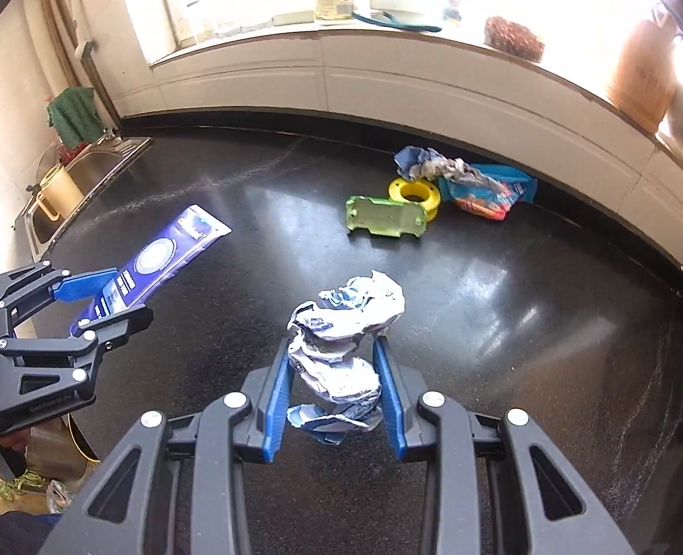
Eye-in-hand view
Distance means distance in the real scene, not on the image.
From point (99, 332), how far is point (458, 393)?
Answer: Around 249 millimeters, point to point.
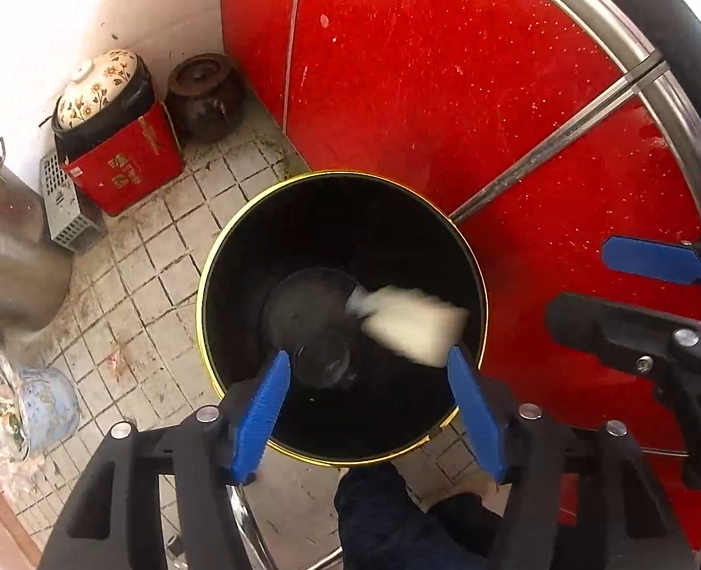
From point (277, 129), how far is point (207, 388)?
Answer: Around 712 millimeters, point to point.
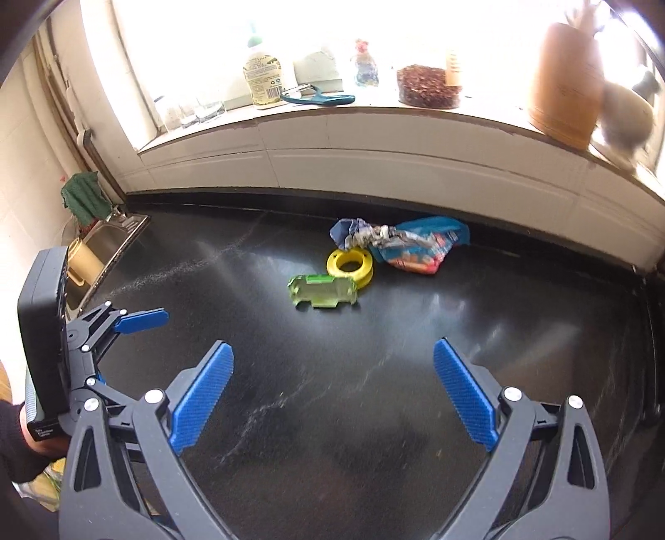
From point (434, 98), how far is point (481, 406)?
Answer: Around 276 millimeters, point to point.
